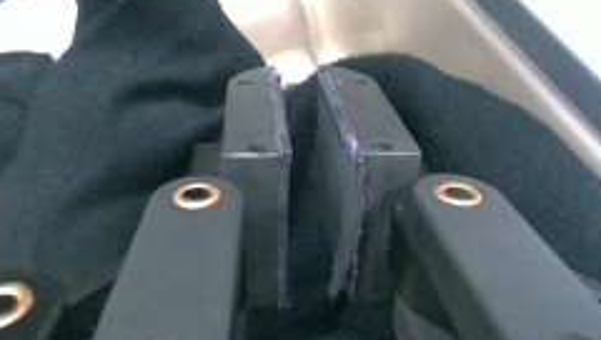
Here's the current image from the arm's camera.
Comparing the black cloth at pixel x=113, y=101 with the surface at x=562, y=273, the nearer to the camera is the surface at x=562, y=273.
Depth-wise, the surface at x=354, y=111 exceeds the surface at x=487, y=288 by 4 cm.
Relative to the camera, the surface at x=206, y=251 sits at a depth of 7 cm.
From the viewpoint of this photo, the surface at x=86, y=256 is 10 cm away.
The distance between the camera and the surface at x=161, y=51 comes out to 12 cm.
